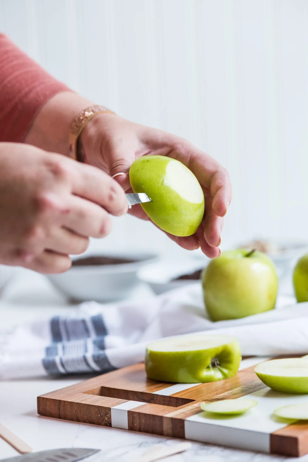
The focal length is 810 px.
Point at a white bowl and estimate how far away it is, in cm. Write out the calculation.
Location: (101, 278)
Edges: (57, 288), (155, 257)
Span in the image = √((155 − 57)² + (288 − 257)²) = 103 px
Real span ≈ 13.1 cm
Distance from the camera = focal length × real span ÷ span in the image = 810 × 13.1 ÷ 103 = 103.0 cm
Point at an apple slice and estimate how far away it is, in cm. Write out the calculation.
Location: (193, 358)
Edges: (145, 361), (240, 355)
Span in the image = √((240 − 145)² + (361 − 355)²) = 95 px
Real span ≈ 7.8 cm
Distance from the camera = focal length × real span ÷ span in the image = 810 × 7.8 ÷ 95 = 66.5 cm
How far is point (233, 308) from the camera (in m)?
0.77
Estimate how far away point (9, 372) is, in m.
0.73
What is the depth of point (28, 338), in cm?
79.2
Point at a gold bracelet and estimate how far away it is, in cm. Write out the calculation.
Location: (81, 125)
Edges: (69, 155), (96, 105)
Span in the image = √((96 − 69)² + (155 − 105)²) = 57 px
Real span ≈ 5.4 cm
Distance from the camera = focal length × real span ÷ span in the image = 810 × 5.4 ÷ 57 = 76.7 cm
